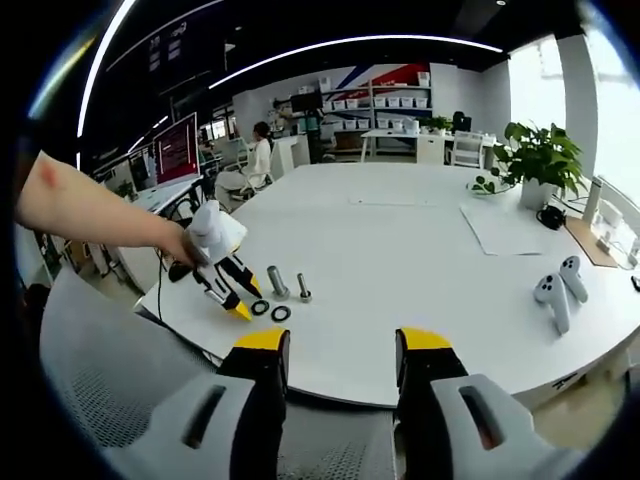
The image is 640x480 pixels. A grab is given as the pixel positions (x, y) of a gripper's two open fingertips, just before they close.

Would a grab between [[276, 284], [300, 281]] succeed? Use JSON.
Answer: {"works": false, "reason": "finger_hits_object"}

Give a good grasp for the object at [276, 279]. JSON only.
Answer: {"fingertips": [[261, 279], [293, 283]]}

